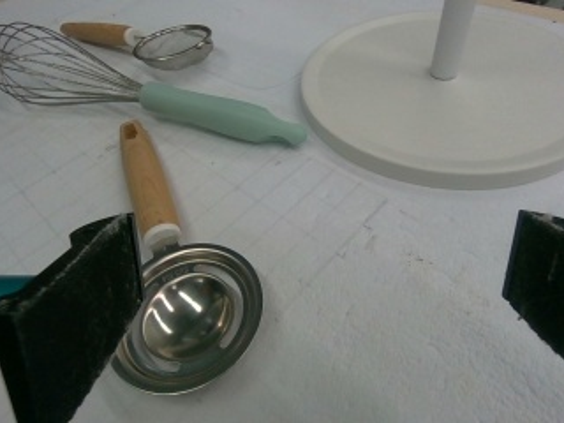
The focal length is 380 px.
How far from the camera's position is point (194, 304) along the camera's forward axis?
177 millimetres

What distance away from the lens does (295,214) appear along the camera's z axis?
219mm

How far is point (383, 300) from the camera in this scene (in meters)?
0.179

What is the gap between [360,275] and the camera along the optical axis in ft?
0.621

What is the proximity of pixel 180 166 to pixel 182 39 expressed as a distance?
16.5 cm

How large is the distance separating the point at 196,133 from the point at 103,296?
8.68 inches

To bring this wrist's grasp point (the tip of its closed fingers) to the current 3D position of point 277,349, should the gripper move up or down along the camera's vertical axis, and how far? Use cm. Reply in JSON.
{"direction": "down", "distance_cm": 5.3}

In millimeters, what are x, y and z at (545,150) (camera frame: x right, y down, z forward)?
(147, -34, 212)

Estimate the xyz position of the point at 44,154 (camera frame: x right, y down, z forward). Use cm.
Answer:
(-17.6, -4.3, 28.2)

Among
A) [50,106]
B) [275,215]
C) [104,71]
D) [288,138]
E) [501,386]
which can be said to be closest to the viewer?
[501,386]

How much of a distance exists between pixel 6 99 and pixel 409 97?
34.7 centimetres

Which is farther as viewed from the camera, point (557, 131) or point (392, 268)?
point (557, 131)

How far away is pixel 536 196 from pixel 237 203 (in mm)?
168

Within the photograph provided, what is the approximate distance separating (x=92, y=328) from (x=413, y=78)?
0.878 feet

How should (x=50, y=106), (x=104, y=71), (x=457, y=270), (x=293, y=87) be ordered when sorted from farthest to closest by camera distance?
(x=104, y=71)
(x=50, y=106)
(x=293, y=87)
(x=457, y=270)

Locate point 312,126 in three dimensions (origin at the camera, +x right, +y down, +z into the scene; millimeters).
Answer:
(21, -59, 265)

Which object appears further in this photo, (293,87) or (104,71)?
(104,71)

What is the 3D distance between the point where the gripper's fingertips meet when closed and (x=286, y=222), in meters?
0.104

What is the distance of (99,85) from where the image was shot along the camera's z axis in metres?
0.341

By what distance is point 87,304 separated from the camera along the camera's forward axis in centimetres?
6.8

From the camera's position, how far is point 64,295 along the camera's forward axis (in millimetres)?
62

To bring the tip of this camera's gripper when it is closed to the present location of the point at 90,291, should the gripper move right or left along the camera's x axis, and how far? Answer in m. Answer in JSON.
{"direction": "left", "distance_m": 0.044}

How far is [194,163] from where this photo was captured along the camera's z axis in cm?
25.8

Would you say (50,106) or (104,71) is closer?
(50,106)

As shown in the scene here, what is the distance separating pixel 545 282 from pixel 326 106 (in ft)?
0.679

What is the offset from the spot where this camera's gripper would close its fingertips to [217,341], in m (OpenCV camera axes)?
(-0.036, 0.046, 0.049)

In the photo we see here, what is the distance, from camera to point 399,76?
0.906ft
